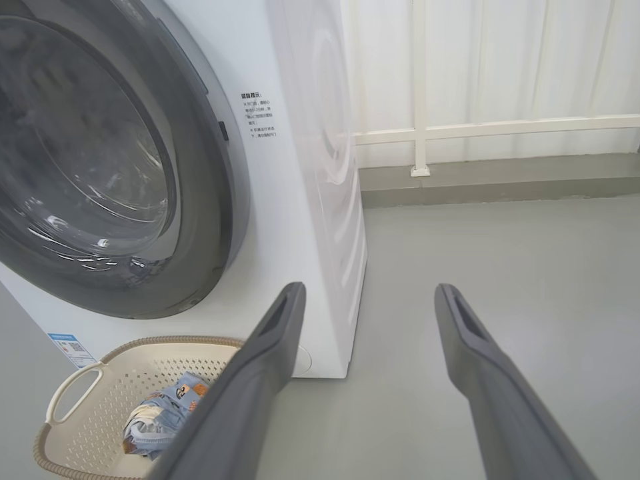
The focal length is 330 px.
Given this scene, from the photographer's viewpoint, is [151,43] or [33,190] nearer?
[151,43]

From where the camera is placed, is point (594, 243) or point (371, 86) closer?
point (594, 243)

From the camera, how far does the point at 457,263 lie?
2.833ft

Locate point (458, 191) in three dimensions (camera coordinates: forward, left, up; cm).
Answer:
(115.3, -49.9, 17.9)

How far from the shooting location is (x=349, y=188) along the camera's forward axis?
2.263 feet

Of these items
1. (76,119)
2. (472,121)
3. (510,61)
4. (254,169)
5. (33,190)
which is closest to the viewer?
(254,169)

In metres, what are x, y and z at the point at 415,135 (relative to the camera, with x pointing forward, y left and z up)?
(1.234, -0.360, 0.397)

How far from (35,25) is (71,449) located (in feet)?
1.820

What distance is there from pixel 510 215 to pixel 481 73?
50.5 centimetres

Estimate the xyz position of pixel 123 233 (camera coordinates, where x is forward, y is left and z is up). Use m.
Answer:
(0.547, 0.305, 0.008)

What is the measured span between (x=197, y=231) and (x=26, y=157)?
317 mm

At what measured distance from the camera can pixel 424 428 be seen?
1.632ft

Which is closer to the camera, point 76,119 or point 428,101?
point 76,119

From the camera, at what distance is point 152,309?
1.669 feet

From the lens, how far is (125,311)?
52.6cm

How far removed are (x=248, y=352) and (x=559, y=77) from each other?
55.20 inches

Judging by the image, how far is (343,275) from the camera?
1.971 ft

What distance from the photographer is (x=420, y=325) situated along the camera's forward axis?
2.289 ft

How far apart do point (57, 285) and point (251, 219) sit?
1.123ft

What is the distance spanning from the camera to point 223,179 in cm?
36.3

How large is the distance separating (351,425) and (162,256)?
39.9 cm

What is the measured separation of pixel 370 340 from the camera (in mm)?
688

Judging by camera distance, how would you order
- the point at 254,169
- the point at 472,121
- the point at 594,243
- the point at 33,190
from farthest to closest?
the point at 472,121 > the point at 594,243 > the point at 33,190 > the point at 254,169
